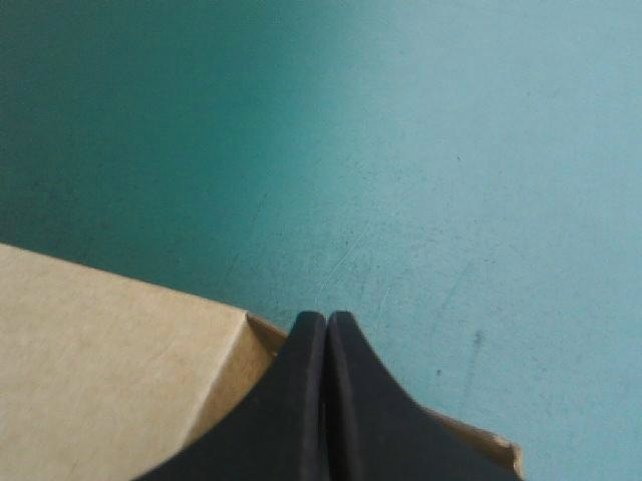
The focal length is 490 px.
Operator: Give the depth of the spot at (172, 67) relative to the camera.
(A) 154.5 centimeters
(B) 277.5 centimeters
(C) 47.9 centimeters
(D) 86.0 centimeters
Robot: (C)
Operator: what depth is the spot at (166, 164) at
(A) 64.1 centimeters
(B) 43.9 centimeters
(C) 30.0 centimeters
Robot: (B)
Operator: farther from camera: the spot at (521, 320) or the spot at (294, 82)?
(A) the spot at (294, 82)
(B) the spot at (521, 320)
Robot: (A)
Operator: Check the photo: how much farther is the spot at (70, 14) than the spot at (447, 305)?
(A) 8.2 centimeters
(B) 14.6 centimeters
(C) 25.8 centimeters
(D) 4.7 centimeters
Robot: (B)
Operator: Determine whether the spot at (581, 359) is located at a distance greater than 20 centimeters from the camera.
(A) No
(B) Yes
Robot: (B)
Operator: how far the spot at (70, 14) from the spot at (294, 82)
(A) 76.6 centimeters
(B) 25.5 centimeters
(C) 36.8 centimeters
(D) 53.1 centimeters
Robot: (B)
